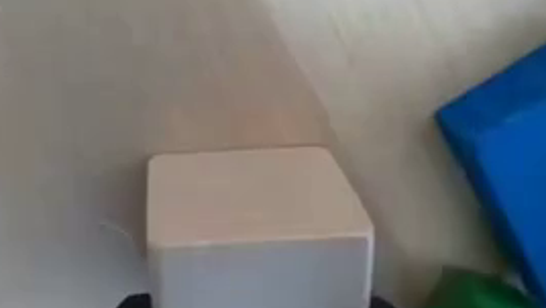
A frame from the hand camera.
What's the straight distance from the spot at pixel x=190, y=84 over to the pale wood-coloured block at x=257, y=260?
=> 3.5 centimetres
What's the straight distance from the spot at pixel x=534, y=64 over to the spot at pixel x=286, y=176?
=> 4.3 centimetres
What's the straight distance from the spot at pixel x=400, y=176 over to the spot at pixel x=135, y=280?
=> 5.0 centimetres
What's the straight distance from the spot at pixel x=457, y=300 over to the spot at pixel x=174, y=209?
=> 5.8 centimetres
